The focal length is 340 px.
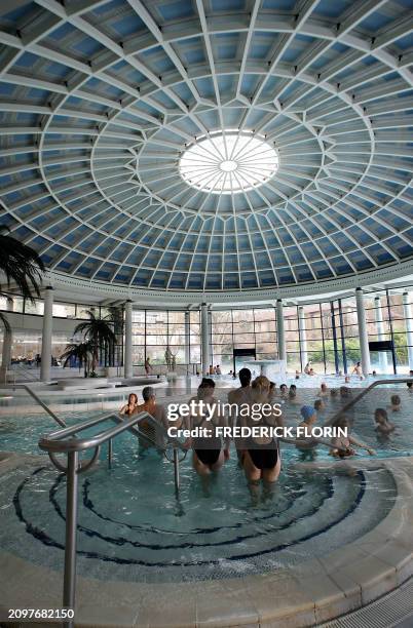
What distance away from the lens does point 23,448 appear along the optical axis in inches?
341

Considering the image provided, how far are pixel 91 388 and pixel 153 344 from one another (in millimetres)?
20214

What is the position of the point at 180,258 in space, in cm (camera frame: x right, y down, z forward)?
(-238, -508, 3044)

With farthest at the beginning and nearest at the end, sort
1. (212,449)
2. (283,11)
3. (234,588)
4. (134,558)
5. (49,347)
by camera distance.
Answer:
(49,347)
(283,11)
(212,449)
(134,558)
(234,588)

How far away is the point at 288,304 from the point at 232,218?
604 inches

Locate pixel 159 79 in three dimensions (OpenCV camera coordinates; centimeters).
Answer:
(-169, -846, 1209)

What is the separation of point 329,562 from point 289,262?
28.9 m

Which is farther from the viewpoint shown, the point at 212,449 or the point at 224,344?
the point at 224,344

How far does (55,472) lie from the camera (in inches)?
223

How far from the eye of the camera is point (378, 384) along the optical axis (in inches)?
232

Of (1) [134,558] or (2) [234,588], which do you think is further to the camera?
(1) [134,558]

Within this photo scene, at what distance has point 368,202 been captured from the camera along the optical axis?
22.3m

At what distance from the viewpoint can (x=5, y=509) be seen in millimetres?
4328

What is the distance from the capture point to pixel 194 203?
23703mm

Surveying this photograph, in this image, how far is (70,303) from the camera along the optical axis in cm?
3447

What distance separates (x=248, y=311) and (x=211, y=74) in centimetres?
3507

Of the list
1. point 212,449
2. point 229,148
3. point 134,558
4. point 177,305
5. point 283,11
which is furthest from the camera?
point 177,305

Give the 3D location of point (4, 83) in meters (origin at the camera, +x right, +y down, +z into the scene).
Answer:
(-6.80, -7.77, 11.30)

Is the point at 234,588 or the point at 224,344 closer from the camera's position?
the point at 234,588

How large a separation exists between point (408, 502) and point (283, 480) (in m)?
1.84

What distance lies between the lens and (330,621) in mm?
2451

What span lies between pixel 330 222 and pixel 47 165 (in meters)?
19.2

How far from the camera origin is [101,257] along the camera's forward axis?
2745 centimetres
